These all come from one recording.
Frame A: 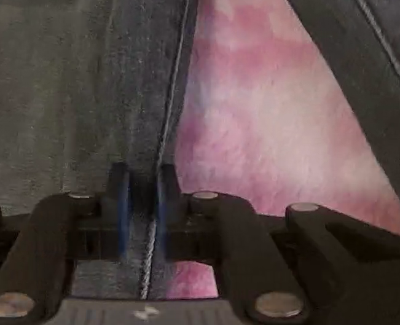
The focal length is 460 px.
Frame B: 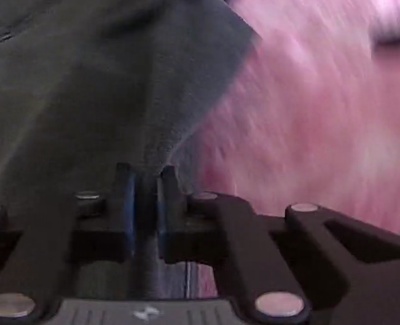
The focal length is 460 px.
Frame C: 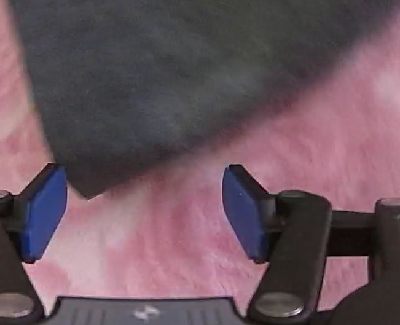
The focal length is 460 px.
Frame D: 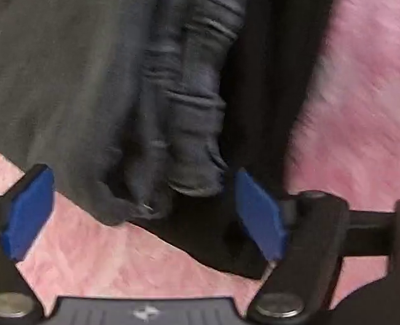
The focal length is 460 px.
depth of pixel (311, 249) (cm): 8.5
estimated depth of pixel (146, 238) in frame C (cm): 21.3
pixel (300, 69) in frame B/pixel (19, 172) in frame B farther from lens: pixel (300, 69) in frame B
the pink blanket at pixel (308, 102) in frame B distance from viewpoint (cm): 22.4
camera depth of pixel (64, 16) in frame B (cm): 22.0
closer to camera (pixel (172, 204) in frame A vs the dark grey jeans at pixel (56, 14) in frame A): pixel (172, 204) in frame A
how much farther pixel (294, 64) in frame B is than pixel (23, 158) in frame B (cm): 3.4
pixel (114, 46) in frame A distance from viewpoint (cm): 17.7
